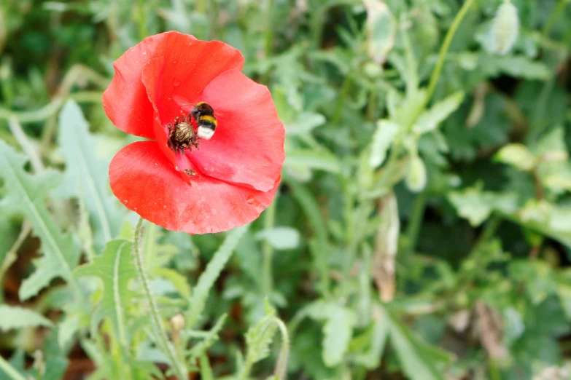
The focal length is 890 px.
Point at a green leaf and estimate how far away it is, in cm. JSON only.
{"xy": [87, 174], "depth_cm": 43.4}
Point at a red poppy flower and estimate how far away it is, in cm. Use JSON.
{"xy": [180, 141], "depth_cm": 33.0}
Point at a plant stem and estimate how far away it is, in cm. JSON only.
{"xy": [154, 309], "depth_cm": 33.9}
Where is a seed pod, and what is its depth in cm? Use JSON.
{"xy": [416, 175], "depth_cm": 44.7}
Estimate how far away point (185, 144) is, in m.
0.331
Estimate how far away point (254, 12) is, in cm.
53.1
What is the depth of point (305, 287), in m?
0.576
